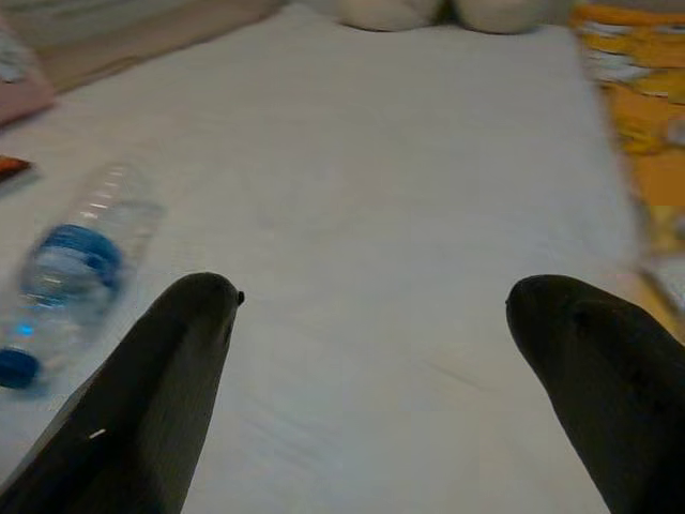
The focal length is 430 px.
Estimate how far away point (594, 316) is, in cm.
7.4
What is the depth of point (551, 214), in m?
0.40
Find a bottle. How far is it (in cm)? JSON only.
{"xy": [72, 275], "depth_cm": 30.8}
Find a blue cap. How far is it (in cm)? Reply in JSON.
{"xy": [19, 366], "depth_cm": 26.8}
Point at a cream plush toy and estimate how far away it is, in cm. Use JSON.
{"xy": [498, 16], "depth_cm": 89.8}
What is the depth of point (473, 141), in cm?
52.7
